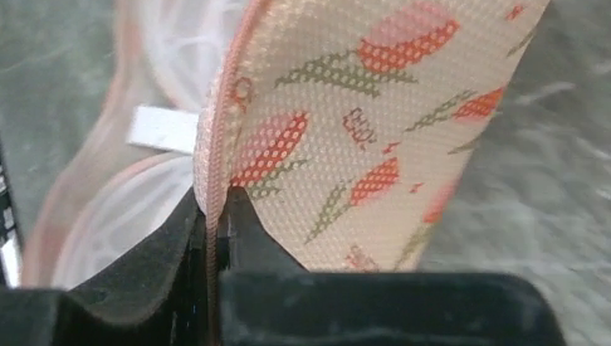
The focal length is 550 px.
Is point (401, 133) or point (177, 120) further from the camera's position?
point (177, 120)

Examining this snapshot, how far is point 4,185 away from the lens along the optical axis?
30.7 cm

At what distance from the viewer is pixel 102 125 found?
12.39 inches

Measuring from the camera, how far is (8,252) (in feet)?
0.983

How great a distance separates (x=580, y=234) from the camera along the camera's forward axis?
0.294m

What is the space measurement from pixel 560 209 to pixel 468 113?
0.139 metres

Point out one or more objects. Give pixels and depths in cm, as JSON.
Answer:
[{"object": "floral lid", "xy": [379, 71], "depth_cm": 15.3}]

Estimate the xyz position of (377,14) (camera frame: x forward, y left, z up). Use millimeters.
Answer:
(141, -18, 41)

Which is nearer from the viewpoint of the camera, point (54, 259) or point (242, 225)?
point (242, 225)

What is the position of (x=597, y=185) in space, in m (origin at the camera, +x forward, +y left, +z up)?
(0.299, -0.148, -0.006)

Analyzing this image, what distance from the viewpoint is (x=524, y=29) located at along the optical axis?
172 mm

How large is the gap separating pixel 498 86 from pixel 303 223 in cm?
7.9

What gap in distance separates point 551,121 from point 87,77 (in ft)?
0.877

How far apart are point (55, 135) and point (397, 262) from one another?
8.58 inches

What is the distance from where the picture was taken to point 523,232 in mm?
295

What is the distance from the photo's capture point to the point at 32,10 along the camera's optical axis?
13.10 inches

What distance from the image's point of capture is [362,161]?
17.1cm

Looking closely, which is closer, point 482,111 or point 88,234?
point 482,111
